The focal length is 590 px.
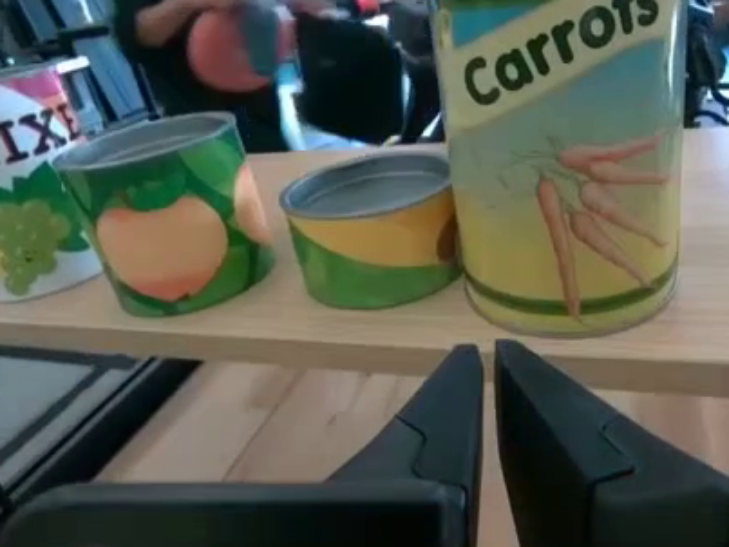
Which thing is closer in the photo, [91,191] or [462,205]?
[462,205]

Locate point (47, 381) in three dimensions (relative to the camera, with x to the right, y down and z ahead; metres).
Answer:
(-0.216, 0.074, 0.429)

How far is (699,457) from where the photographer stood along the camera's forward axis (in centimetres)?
27.6

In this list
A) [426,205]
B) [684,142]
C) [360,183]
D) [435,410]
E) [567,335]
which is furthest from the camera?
[684,142]

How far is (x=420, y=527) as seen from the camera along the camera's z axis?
0.117 feet

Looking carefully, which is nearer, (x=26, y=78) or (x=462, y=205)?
(x=462, y=205)

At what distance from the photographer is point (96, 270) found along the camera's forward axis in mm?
260

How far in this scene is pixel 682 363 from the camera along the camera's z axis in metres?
0.137

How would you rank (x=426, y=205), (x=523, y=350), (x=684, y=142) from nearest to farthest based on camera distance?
(x=523, y=350) < (x=426, y=205) < (x=684, y=142)

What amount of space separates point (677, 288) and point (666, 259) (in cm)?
1.8

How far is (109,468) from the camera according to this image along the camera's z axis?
36.9cm

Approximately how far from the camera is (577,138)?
131mm

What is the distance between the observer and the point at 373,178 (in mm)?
220

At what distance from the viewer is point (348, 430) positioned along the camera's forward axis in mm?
350

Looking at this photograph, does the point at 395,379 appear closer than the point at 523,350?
No

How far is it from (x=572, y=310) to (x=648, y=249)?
2.5 centimetres

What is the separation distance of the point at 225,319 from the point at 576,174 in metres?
0.126

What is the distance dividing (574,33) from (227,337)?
13.7 centimetres

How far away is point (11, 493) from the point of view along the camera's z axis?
13.16 inches

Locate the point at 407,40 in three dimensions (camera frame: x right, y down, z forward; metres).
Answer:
(0.036, -0.190, 0.473)

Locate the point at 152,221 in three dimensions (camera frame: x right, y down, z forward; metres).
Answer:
(-0.068, -0.017, 0.199)

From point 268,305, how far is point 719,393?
0.462 feet

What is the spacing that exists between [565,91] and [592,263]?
1.75 inches
